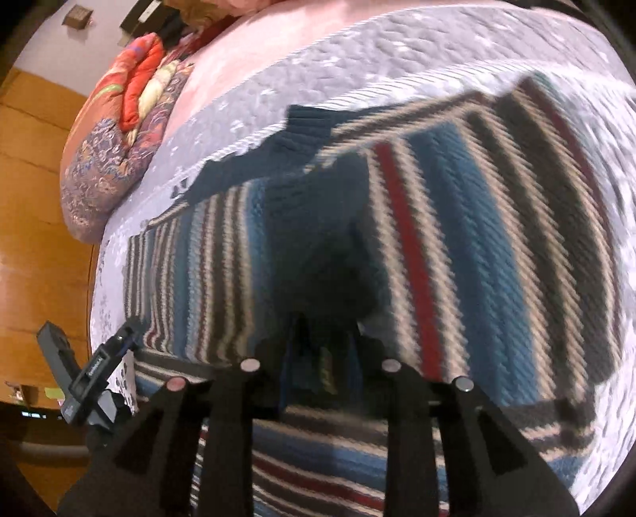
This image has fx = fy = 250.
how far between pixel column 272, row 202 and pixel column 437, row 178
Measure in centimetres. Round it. ~11 cm
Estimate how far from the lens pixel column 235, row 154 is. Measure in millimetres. ~241 mm
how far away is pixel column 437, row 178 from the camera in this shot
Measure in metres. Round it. ~0.12 m
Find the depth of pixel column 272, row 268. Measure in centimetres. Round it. ~15 cm
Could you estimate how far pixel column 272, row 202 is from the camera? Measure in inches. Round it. ~6 in
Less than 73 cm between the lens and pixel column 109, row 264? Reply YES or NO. YES
